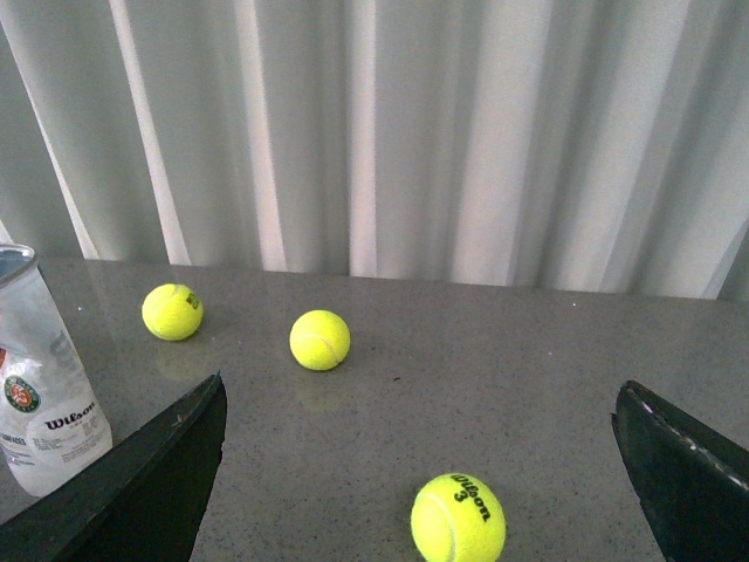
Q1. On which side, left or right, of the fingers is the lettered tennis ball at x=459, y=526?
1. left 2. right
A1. 2

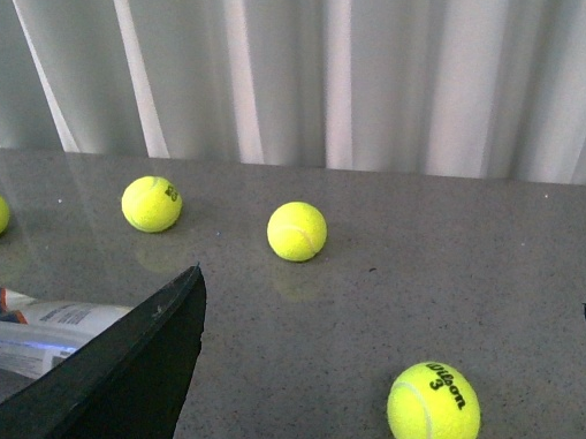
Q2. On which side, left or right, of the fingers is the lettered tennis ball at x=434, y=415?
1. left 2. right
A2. 2

